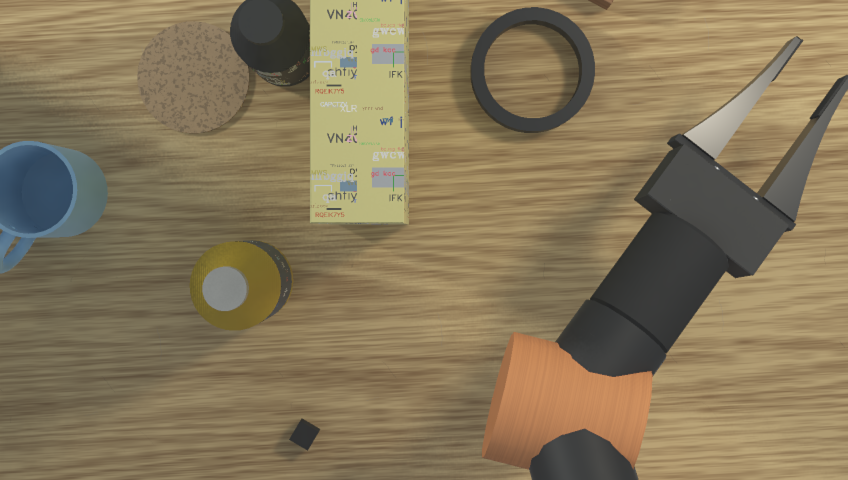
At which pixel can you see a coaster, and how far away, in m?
(192, 77), 1.182 m

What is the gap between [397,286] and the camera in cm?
118.7

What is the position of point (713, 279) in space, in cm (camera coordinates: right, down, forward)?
(19.5, 2.7, 101.1)

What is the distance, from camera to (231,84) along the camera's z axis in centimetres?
118.2

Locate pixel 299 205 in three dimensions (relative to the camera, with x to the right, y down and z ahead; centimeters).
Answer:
(-9.8, -2.7, 118.7)

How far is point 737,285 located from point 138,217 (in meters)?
0.477

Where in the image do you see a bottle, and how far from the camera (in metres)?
[273,40], 1.016 metres

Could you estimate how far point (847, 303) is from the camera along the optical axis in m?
1.187

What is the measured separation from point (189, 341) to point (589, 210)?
33.3 cm

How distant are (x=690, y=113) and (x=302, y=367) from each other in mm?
367

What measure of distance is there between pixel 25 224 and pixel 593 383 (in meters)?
0.461

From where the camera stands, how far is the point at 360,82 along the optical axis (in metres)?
0.896

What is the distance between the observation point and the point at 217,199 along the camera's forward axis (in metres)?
1.187

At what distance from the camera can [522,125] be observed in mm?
1162

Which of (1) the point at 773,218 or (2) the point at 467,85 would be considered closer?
(1) the point at 773,218

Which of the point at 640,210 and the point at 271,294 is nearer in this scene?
the point at 271,294

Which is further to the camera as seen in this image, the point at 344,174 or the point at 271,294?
the point at 271,294

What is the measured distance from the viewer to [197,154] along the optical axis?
1187 millimetres

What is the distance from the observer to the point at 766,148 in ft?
3.893
